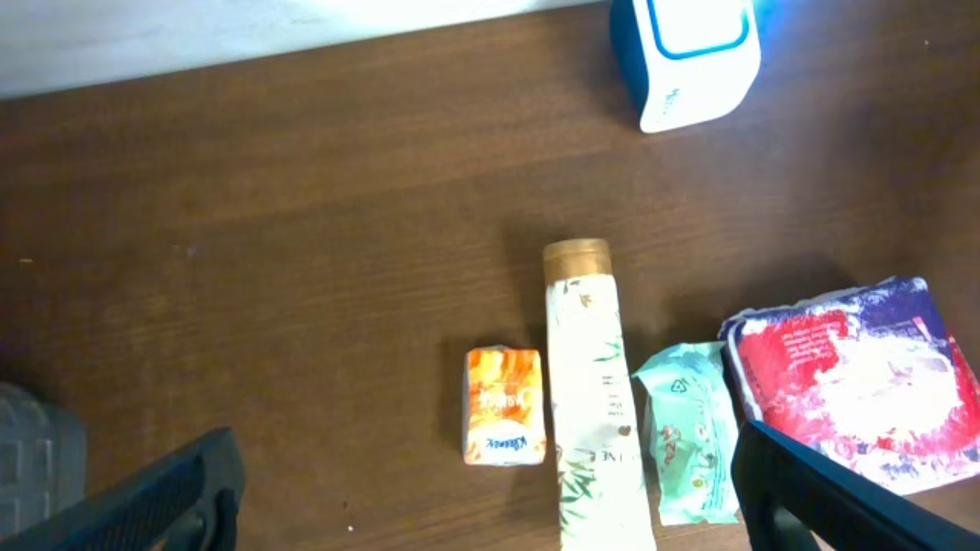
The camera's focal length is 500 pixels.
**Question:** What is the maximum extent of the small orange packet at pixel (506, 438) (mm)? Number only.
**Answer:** 78

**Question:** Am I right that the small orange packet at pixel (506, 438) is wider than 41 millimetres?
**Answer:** yes

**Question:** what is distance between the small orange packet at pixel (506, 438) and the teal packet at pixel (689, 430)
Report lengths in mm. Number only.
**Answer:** 118

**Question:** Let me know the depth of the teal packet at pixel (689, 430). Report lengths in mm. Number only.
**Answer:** 315

